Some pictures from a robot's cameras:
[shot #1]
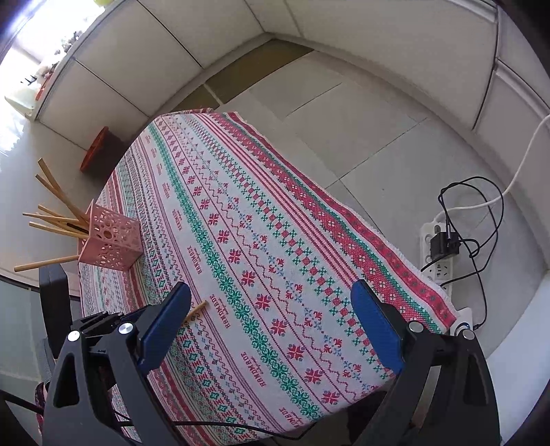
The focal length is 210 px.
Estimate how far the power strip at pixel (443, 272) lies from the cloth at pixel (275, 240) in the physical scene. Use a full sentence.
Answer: A string stretched from the cloth at pixel (275, 240) to the power strip at pixel (443, 272) would measure 13.4in.
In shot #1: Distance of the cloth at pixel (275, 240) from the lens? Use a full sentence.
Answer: The estimated depth of the cloth at pixel (275, 240) from the camera is 8.0in.
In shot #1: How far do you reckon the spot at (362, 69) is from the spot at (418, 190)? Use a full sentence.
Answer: distance from the spot at (362, 69) to the spot at (418, 190) is roughly 19.8in
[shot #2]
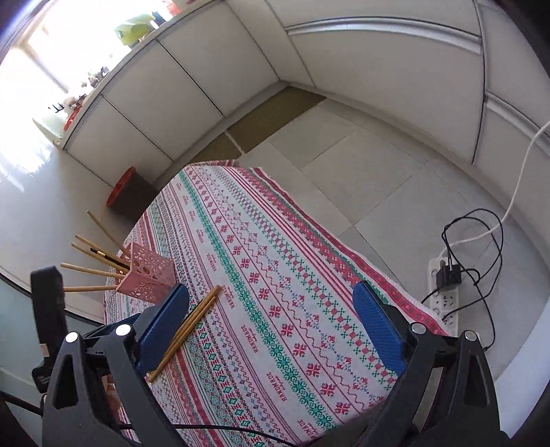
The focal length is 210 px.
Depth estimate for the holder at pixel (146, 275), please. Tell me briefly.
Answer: The holder at pixel (146, 275) is at a depth of 11.4in.
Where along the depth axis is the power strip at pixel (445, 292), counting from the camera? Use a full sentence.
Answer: Seen from the camera, the power strip at pixel (445, 292) lies at a depth of 12.1in.
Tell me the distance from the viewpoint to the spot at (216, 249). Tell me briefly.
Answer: The spot at (216, 249) sits 13.3in from the camera.
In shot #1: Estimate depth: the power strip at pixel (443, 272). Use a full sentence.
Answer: Along the camera's viewing axis, the power strip at pixel (443, 272) is 11.6in out.
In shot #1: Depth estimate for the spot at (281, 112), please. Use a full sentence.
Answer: The camera sees the spot at (281, 112) at a depth of 24.3in.
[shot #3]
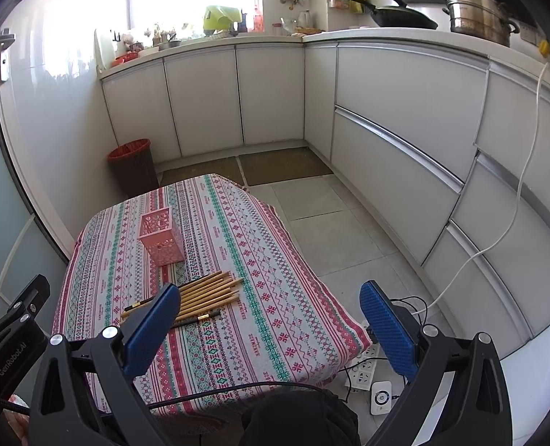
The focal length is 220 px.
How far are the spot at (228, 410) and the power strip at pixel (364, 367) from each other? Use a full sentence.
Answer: The segment joining the spot at (228, 410) and the power strip at pixel (364, 367) has a length of 14.7in.
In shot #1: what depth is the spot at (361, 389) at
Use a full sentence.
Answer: Looking through the camera, the spot at (361, 389) is about 5.0in away.
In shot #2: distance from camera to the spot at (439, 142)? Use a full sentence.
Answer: In camera coordinates, the spot at (439, 142) has a depth of 15.5in.
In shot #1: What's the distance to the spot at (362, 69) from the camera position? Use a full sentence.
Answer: Along the camera's viewing axis, the spot at (362, 69) is 21.4in out.
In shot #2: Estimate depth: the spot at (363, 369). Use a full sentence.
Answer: The estimated depth of the spot at (363, 369) from the camera is 6.2in.
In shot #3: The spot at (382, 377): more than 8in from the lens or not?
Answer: yes
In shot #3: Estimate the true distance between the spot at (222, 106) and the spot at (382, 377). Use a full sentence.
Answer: In the real scene, the spot at (222, 106) and the spot at (382, 377) are separated by 55.6in, point to point.
